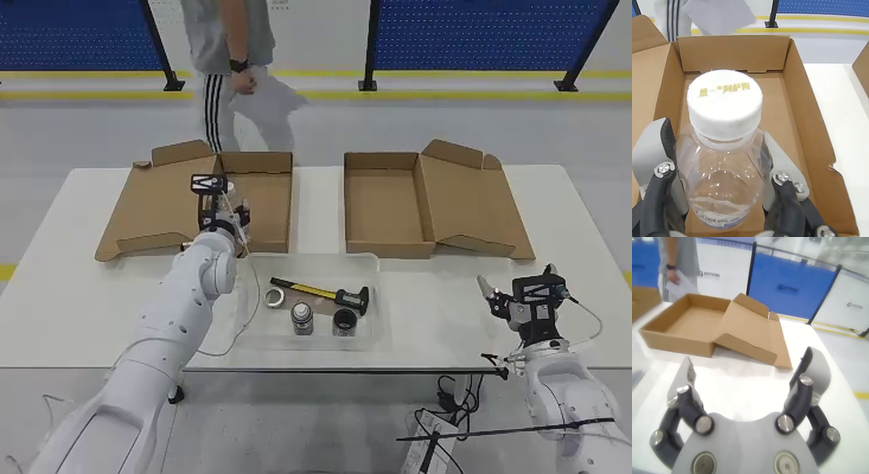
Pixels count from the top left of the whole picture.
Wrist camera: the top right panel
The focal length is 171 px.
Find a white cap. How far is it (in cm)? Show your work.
Location: (724, 102)
Edge pixels: (687, 105), (762, 105)
Apparent size = 762 - 687 = 75 px
True size ≈ 3.6 cm
Distance from the camera = focal length * true size / apparent size = 171 * 3.6 / 75 = 8.2 cm
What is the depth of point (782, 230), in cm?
6.8
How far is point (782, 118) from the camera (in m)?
0.292
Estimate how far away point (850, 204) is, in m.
0.163
